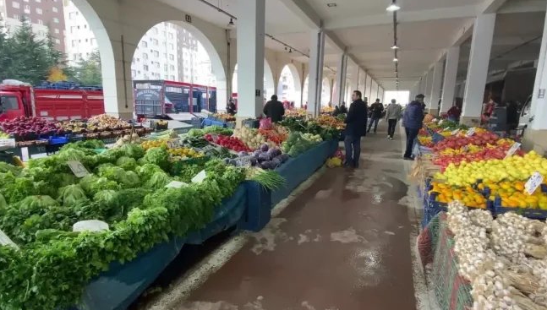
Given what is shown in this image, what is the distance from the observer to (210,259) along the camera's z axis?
10.8 feet

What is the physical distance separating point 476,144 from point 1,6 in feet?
229

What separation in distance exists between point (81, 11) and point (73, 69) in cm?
2679

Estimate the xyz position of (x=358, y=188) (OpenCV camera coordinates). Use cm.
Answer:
(158, 64, 600)

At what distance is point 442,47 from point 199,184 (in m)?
17.1

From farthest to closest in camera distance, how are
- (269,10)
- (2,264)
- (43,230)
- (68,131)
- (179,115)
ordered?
(179,115)
(269,10)
(68,131)
(43,230)
(2,264)

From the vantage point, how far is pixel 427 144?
7.26 metres

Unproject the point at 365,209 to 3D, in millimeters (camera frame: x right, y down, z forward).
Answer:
(1415, 835, 4923)

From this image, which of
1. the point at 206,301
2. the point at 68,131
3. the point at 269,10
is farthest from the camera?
the point at 269,10

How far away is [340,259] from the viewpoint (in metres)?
3.37

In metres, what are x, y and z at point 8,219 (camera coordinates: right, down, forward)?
(-1.82, 0.44, 2.12)

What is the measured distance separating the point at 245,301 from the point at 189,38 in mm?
70982

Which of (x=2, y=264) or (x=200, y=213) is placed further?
(x=200, y=213)

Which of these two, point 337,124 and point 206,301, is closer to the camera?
point 206,301

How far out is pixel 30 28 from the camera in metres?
24.1

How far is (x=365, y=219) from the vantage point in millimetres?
4500

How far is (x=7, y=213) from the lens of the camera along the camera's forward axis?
2.18 m

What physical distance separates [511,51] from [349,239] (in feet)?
61.3

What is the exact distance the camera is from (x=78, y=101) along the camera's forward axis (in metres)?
12.8

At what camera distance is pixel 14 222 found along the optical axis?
6.92ft

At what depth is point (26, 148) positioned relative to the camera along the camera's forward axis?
5665 millimetres

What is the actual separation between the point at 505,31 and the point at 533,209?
1339 centimetres
